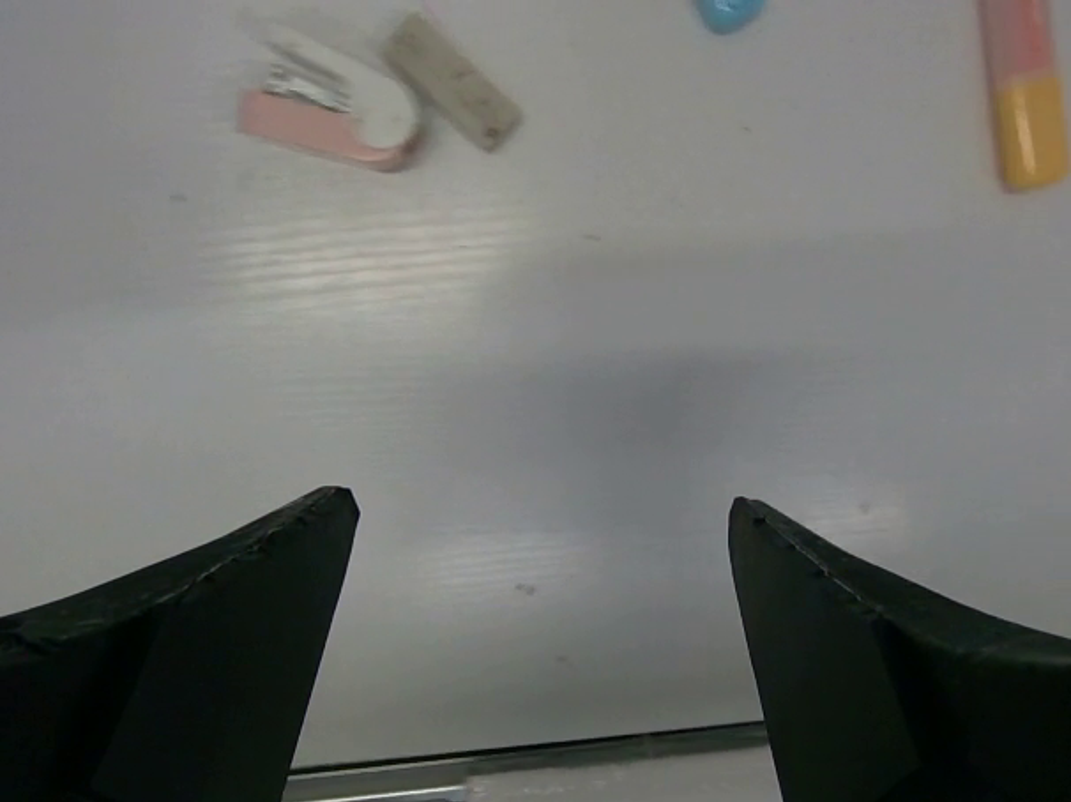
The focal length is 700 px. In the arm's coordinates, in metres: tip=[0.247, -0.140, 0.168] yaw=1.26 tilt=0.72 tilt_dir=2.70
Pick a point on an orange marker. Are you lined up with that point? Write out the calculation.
Orange marker: at (1031, 119)
Where the gripper would land if lowered straight down: (515, 407)
Gap right in the picture ≈ 0.209 m
Gap up in the picture ≈ 0.120 m
Picture right, in the arm's axes = (cos(yaw), sin(yaw)) = (cos(1.26), sin(1.26)) = (0.306, 0.952)
Picture up, in the arm's axes = (-sin(yaw), cos(yaw)) = (-0.952, 0.306)
Move = gap right × picture right + gap up × picture up = 0.209 × (0.306, 0.952) + 0.120 × (-0.952, 0.306) = (-0.050, 0.236) m
New position = tip + move = (0.247, -0.140) + (-0.050, 0.236) = (0.197, 0.096) m
Length of the move = √((-0.050)² + 0.236²) = 0.241 m
Lined up (within 0.02 m)? 0.241 ≥ 0.02, so no
